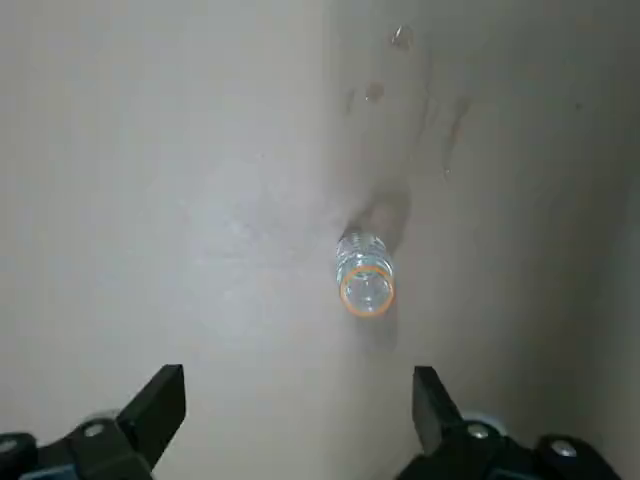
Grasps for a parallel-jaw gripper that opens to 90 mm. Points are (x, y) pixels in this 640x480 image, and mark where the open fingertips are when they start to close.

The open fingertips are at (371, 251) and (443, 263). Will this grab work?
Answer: No

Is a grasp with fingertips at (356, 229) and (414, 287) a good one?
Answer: No

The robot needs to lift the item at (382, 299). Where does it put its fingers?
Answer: [[328, 286], [402, 268]]

